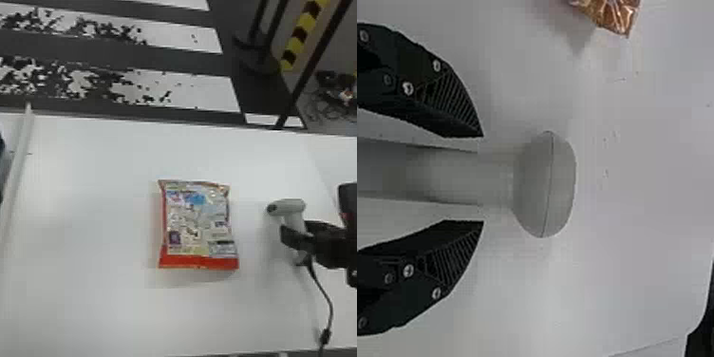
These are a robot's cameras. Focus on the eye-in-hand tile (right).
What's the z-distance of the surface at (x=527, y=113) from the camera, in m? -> 0.252 metres
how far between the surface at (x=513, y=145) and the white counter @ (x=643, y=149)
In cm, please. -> 14.3 centimetres
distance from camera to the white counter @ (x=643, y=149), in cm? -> 31.8 centimetres
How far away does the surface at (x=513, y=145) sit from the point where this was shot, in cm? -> 24.9 centimetres
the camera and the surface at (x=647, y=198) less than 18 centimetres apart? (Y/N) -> N
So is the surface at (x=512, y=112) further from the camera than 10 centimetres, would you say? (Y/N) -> Y
